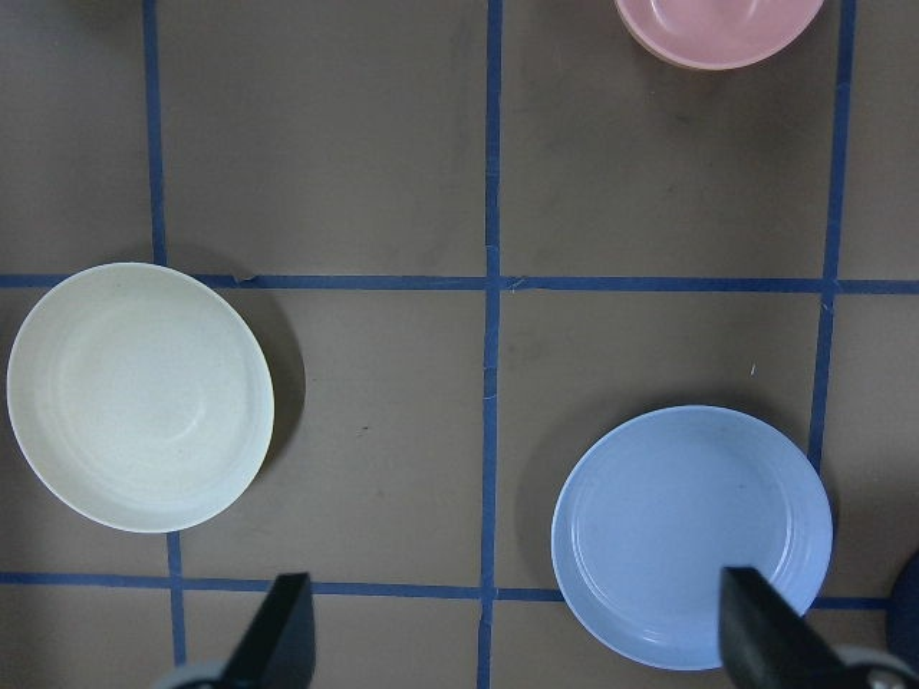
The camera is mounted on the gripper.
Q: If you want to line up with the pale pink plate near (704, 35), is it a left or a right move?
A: right
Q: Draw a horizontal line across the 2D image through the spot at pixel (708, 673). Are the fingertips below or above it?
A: above
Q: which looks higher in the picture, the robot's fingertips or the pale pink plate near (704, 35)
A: the pale pink plate near (704, 35)
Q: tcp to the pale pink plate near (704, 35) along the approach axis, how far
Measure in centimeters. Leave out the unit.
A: 31.6
